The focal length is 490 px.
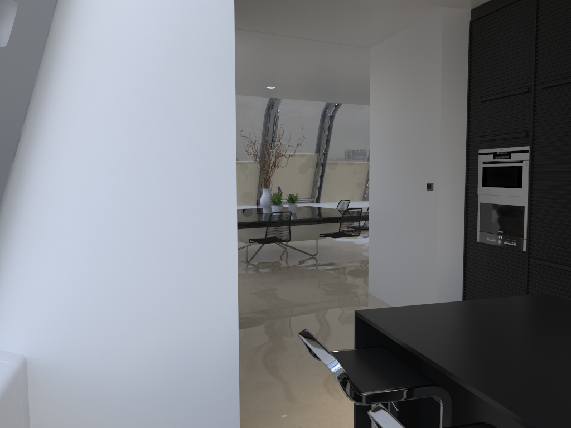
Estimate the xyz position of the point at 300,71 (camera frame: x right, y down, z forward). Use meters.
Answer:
(0.22, -2.03, 7.00)

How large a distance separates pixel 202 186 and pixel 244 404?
153 cm

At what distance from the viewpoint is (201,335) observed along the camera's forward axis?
2.45m

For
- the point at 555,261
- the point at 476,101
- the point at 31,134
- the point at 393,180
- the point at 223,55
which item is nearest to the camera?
the point at 31,134

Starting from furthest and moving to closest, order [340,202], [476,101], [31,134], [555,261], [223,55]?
[340,202] → [476,101] → [555,261] → [223,55] → [31,134]

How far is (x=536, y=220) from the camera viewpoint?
12.3 ft

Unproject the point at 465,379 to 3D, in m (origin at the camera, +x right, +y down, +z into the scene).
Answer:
(0.52, 0.48, 1.43)

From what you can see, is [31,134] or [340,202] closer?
[31,134]

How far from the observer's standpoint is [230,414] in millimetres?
2521

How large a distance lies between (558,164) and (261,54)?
3.70 metres

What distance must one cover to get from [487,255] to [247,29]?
3.16 m

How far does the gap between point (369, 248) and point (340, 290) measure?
2.18 ft

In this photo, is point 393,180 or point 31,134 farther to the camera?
point 393,180

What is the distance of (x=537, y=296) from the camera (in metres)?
2.39

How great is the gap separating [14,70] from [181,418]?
1.78 meters

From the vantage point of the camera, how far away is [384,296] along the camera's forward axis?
558 centimetres

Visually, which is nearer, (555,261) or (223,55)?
(223,55)

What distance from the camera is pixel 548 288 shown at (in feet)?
11.9

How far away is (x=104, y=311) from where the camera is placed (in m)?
2.33

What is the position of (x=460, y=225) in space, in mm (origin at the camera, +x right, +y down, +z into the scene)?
(1615, 105, 4553)

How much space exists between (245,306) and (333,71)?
3.64 metres

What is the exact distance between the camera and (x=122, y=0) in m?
2.24

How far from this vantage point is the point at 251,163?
36.1 ft
